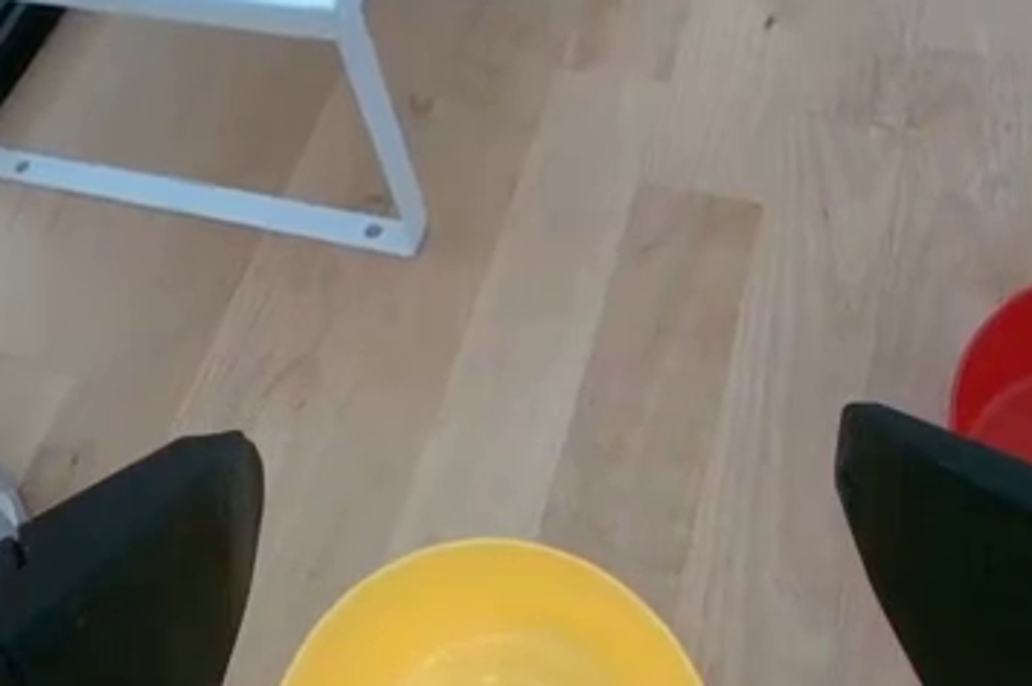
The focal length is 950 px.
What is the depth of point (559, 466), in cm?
31.7
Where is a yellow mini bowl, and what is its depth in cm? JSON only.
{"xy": [492, 681], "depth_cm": 28.1}
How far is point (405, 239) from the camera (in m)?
0.368
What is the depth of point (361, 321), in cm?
35.6
